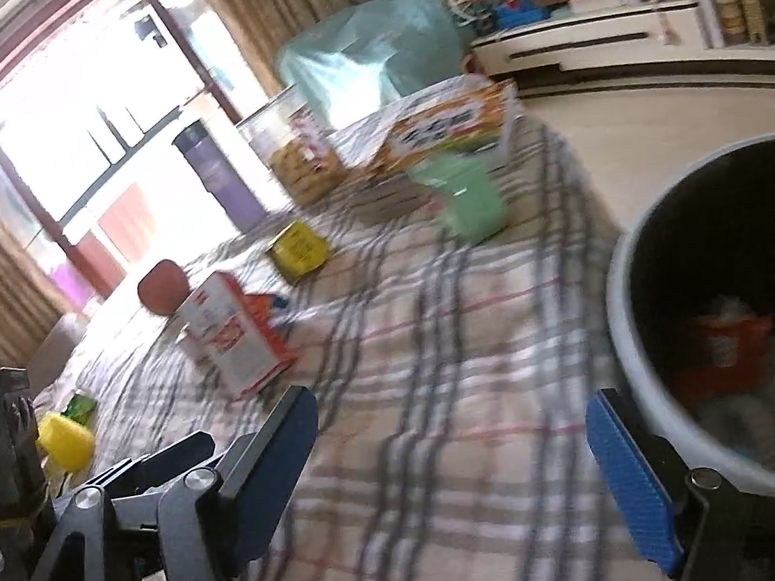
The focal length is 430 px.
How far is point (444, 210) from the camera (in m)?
0.303
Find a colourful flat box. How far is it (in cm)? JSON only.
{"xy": [446, 127], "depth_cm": 43.1}
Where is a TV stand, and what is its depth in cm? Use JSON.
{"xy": [683, 30], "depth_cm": 119.0}
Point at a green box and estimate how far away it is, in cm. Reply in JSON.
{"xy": [460, 197], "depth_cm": 27.1}
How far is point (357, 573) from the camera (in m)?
0.158
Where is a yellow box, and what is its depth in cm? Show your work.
Position in the image: (298, 251)
Opposite edges: (277, 272), (318, 234)
Apparent size = sqrt((318 - 277)^2 + (272 - 234)^2) = 56 px
Actual size: about 5.1 cm
Distance from the camera = focal length * actual size / apparent size = 430 * 5.1 / 56 = 39.2 cm
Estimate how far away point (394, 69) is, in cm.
178.2
